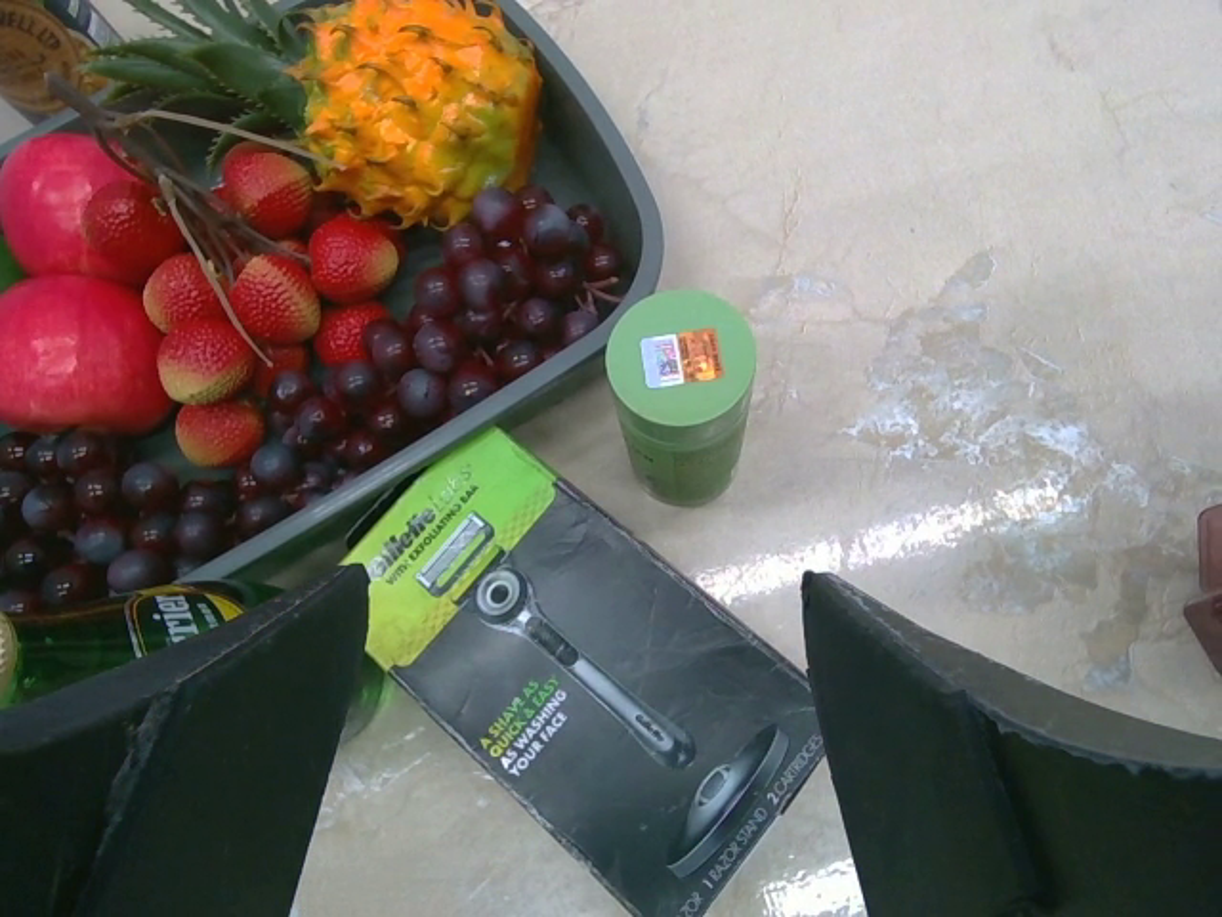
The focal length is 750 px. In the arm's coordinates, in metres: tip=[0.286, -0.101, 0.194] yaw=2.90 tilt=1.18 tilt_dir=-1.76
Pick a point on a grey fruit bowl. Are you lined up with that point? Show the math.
Grey fruit bowl: pixel (631, 172)
Going straight down, the gripper lands at: (639, 649)
Error right in the image ≈ 0.000 m
Error up in the image ≈ 0.196 m
Image right, in the arm's axes = (cos(yaw), sin(yaw)) = (cos(2.90), sin(2.90)) = (-0.971, 0.239)
Image up, in the arm's axes = (-sin(yaw), cos(yaw)) = (-0.239, -0.971)
Move = error right × image right + error up × image up = 0.000 × (-0.971, 0.239) + 0.196 × (-0.239, -0.971) = (-0.047, -0.190) m
New position = tip + move = (0.286, -0.101) + (-0.047, -0.190) = (0.239, -0.291) m
Length of the move = √((-0.047)² + (-0.190)²) = 0.196 m
Lined up (within 0.02 m)? 0.196 ≥ 0.02, so no
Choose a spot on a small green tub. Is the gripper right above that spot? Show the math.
Small green tub: pixel (680, 383)
Going straight down, the gripper lands at: (639, 649)
Error right in the image ≈ 0.019 m
Error up in the image ≈ 0.078 m
Image right, in the arm's axes = (cos(yaw), sin(yaw)) = (cos(2.90), sin(2.90)) = (-0.971, 0.239)
Image up, in the arm's axes = (-sin(yaw), cos(yaw)) = (-0.239, -0.971)
Move = error right × image right + error up × image up = 0.019 × (-0.971, 0.239) + 0.078 × (-0.239, -0.971) = (-0.037, -0.071) m
New position = tip + move = (0.286, -0.101) + (-0.037, -0.071) = (0.249, -0.172) m
Length of the move = √((-0.037)² + (-0.071)²) = 0.080 m
Lined up (within 0.02 m)? 0.080 ≥ 0.02, so no
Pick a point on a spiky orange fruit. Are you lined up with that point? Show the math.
Spiky orange fruit: pixel (421, 96)
Going straight down, the gripper lands at: (639, 649)
Error right in the image ≈ -0.083 m
Error up in the image ≈ 0.214 m
Image right, in the arm's axes = (cos(yaw), sin(yaw)) = (cos(2.90), sin(2.90)) = (-0.971, 0.239)
Image up, in the arm's axes = (-sin(yaw), cos(yaw)) = (-0.239, -0.971)
Move = error right × image right + error up × image up = -0.083 × (-0.971, 0.239) + 0.214 × (-0.239, -0.971) = (0.029, -0.228) m
New position = tip + move = (0.286, -0.101) + (0.029, -0.228) = (0.315, -0.329) m
Length of the move = √(0.029² + (-0.228)²) = 0.230 m
Lined up (within 0.02 m)? 0.230 ≥ 0.02, so no
